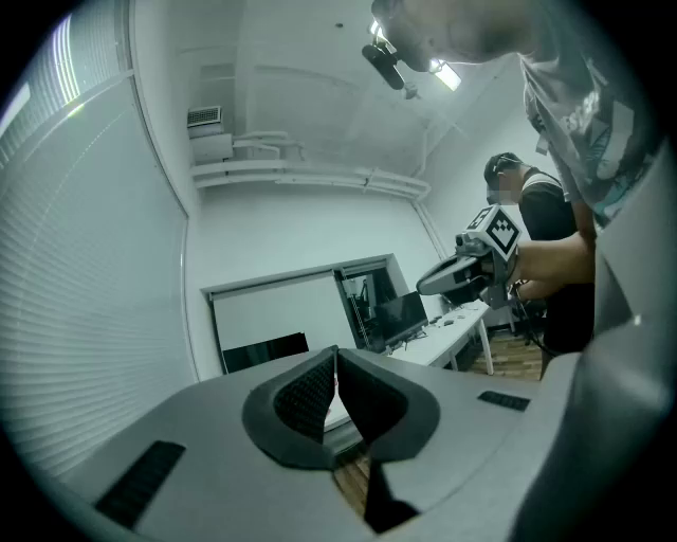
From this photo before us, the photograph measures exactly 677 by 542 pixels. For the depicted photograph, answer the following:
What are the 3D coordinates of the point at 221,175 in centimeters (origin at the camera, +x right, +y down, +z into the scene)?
(-120.4, -100.1, 129.2)

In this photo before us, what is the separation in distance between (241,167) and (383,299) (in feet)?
7.258

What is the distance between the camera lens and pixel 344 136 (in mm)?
1869

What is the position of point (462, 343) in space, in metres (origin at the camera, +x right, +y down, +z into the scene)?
(1.921, 1.109, 1.951)

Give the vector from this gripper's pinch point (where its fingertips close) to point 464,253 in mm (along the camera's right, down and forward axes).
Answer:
(213, -84, 123)

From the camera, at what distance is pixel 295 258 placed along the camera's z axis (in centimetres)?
156.1

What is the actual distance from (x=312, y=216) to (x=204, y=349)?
1721 mm

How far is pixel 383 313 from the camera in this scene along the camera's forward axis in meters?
1.370

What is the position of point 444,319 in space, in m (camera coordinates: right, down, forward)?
(1.251, 0.559, 1.614)

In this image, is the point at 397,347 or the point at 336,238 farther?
the point at 336,238

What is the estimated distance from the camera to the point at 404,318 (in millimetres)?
1425

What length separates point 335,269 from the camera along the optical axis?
1859 millimetres

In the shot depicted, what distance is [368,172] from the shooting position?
190.5cm

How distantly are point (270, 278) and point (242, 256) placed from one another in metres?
0.340

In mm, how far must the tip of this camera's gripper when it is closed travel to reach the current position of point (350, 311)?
1716

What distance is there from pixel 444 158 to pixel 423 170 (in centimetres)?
47.1

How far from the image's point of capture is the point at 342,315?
5.396 ft

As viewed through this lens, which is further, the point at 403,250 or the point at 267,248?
the point at 403,250

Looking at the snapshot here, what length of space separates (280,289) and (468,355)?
2.668m

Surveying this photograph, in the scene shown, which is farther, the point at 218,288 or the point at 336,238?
the point at 336,238

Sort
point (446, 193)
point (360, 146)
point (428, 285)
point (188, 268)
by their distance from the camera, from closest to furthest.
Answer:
point (428, 285)
point (188, 268)
point (360, 146)
point (446, 193)

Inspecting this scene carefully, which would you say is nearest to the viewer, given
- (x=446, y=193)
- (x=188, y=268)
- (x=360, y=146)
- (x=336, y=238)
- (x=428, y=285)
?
(x=428, y=285)

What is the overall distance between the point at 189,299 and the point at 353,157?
277.4 centimetres

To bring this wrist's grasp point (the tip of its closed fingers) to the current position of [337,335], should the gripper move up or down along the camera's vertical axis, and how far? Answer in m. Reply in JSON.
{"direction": "down", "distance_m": 0.592}

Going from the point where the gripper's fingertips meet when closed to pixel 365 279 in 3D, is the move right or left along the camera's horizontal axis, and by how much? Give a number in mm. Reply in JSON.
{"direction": "right", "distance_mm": 353}

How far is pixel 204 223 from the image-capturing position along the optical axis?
135.4 cm

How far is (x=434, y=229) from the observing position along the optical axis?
8.714 ft
